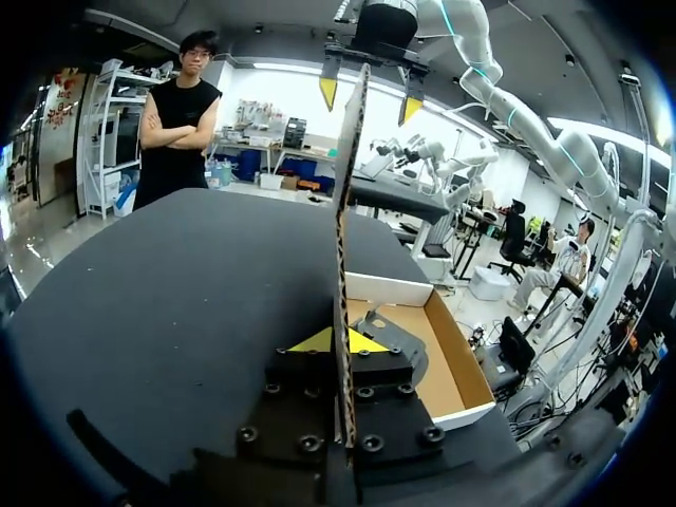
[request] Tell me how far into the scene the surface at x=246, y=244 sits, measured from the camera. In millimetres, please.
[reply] The depth is 369 millimetres.
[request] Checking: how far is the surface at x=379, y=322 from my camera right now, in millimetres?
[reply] It's 239 millimetres away.
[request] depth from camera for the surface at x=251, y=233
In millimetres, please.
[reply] 408 millimetres, roughly.
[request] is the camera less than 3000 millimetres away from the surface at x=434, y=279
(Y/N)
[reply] Y
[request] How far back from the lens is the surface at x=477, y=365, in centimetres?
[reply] Somewhere near 18.1 centimetres.
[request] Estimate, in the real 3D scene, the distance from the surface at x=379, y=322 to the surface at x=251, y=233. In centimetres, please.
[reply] Estimated: 29.5 centimetres.
